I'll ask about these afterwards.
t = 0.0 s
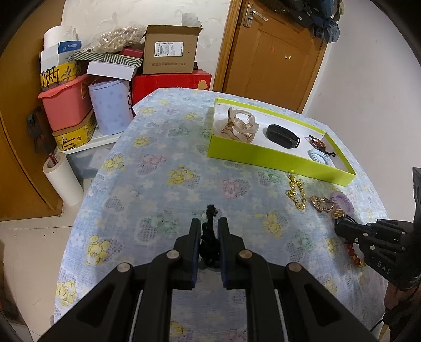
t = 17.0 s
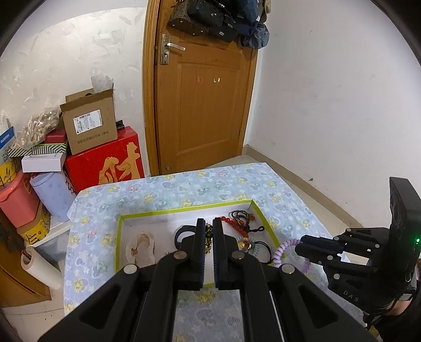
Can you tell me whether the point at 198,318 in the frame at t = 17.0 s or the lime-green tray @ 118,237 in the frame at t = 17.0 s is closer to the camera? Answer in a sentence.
The point at 198,318 in the frame at t = 17.0 s sits closer.
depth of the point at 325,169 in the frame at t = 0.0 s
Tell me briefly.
Roughly 20.3 cm.
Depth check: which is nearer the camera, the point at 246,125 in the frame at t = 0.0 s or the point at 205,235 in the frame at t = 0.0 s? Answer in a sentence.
The point at 205,235 in the frame at t = 0.0 s is closest.
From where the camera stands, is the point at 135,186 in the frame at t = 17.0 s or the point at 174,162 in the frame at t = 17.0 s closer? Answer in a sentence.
The point at 135,186 in the frame at t = 17.0 s is closer.
